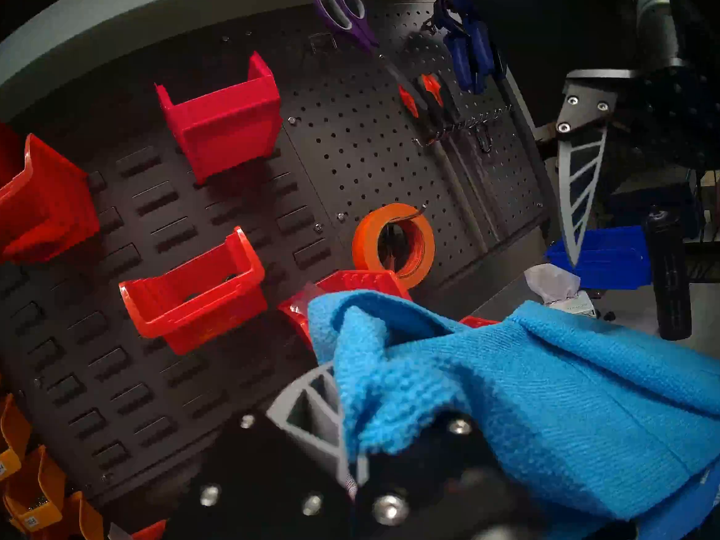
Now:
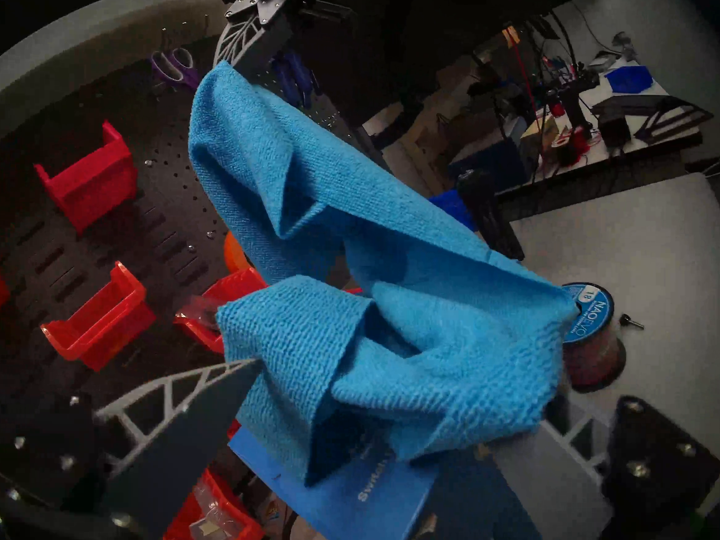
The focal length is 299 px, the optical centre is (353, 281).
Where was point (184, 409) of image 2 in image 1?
on the gripper
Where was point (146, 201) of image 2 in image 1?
[281, 163]
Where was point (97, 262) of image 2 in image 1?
[213, 220]
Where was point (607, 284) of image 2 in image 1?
out of view
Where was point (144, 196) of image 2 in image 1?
[279, 156]
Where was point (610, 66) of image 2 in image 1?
out of view
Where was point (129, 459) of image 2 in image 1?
on the gripper
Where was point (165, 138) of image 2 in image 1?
[315, 97]
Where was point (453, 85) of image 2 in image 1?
hidden
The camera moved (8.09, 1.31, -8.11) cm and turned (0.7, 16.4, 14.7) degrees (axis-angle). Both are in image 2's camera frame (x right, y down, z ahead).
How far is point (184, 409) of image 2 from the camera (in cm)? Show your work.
Same point in image 1: it moves with the camera, so can't triangulate
Depth ≈ 7.0 cm
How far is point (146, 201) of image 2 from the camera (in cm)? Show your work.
Same point in image 1: (281, 163)
Lens distortion: too large to triangulate
Depth ≈ 43.2 cm
